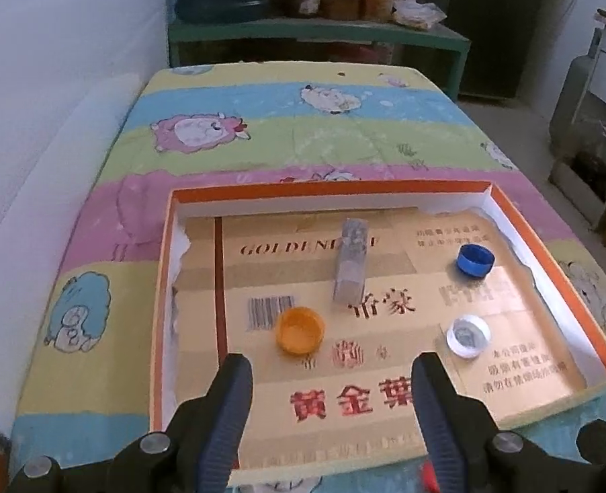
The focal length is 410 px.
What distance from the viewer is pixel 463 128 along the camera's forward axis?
0.544 meters

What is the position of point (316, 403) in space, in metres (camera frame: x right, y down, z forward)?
(0.007, 0.093, 0.231)

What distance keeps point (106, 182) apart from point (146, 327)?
7.99 inches

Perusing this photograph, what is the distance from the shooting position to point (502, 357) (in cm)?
25.8

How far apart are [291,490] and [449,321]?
6.35 inches

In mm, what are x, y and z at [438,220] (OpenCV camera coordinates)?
(125, -25, 368)

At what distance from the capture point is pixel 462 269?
12.32 inches

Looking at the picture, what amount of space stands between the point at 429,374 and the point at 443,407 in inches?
0.60

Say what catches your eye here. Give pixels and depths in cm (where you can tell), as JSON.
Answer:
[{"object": "table", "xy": [272, 136], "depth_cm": 47.4}, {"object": "clear plastic case", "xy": [352, 260]}, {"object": "orange cap", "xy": [299, 329], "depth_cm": 25.9}, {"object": "big shallow box", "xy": [554, 280], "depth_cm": 28.9}]

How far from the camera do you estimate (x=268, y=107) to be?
536 millimetres

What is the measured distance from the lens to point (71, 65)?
1.089ft

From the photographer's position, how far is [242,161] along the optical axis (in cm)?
42.8

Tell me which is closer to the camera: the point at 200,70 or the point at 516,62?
the point at 200,70

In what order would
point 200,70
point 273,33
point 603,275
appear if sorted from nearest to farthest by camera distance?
point 603,275 < point 200,70 < point 273,33

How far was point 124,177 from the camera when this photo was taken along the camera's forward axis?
400mm

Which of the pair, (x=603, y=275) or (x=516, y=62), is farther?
(x=516, y=62)

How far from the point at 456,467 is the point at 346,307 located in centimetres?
21.0

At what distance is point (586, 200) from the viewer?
1294 mm
